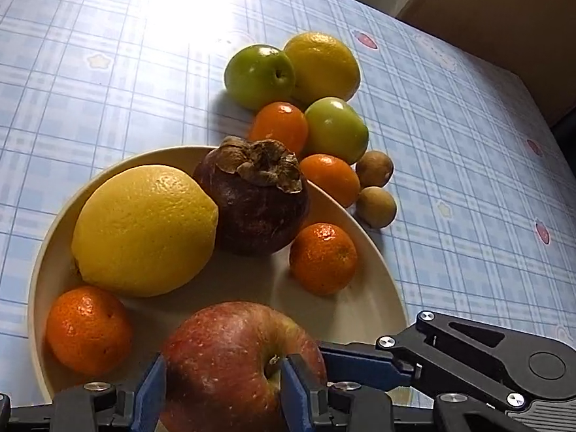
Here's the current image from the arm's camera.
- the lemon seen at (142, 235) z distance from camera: 18 centimeters.
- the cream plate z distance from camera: 26 centimeters.
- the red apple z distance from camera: 14 centimeters.
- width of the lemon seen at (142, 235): 6 centimeters.
